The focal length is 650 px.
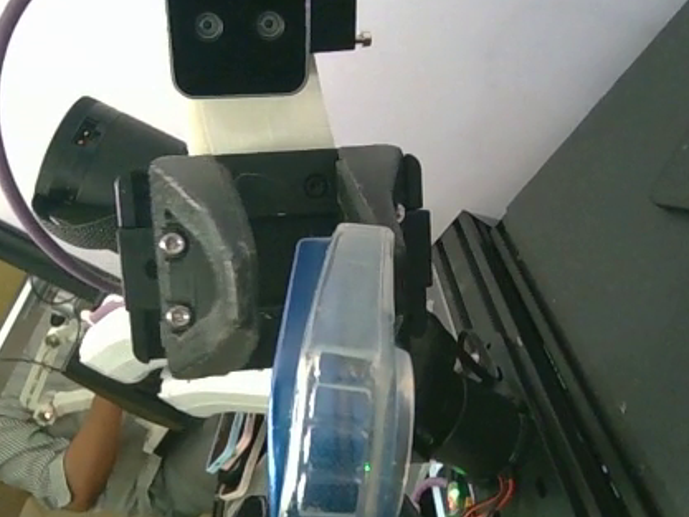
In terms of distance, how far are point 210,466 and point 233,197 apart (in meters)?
0.805

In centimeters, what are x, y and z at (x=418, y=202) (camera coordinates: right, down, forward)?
(2.5, -1.9, 22.7)

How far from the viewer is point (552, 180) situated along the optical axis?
0.600 m

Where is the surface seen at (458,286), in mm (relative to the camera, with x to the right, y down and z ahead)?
(112, 29, 650)

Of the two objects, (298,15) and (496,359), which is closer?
(298,15)

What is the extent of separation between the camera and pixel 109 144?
0.269m

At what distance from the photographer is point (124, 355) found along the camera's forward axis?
0.477 metres

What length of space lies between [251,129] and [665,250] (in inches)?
13.21

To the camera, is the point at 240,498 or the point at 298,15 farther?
the point at 240,498

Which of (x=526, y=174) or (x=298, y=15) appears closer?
(x=298, y=15)

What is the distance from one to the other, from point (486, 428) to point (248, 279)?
0.318 meters

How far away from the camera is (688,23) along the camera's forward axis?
1.781 ft

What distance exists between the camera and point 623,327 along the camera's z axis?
43.5 cm

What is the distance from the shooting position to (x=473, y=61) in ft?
2.097

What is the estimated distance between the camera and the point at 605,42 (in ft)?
2.087

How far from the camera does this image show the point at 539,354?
49.5 cm

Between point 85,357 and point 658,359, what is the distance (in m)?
0.410

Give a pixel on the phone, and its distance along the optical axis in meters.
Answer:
(308,450), 0.071 meters
